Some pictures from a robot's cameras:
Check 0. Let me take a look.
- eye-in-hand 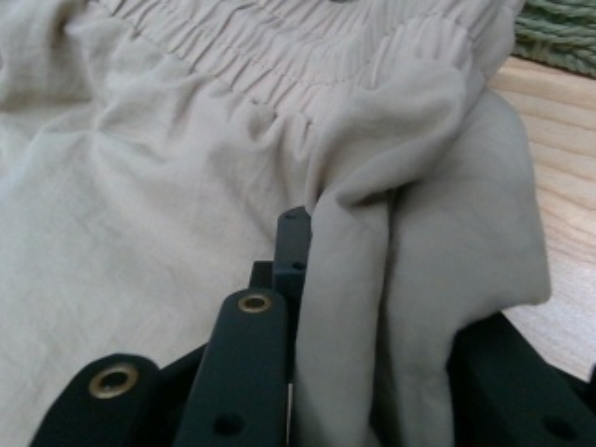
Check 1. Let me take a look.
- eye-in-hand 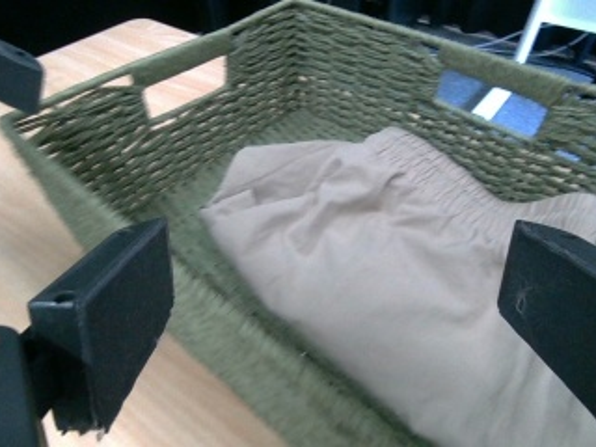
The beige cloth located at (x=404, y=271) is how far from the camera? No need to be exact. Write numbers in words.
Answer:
twenty-six centimetres
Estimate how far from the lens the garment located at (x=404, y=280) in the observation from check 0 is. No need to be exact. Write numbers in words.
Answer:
seven centimetres
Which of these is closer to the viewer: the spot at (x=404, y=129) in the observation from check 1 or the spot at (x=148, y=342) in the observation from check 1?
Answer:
the spot at (x=148, y=342) in the observation from check 1
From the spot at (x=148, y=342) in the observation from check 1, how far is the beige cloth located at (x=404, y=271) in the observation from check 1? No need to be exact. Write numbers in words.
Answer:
twenty-one centimetres
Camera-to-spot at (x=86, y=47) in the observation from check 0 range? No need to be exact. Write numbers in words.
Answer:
fifteen centimetres
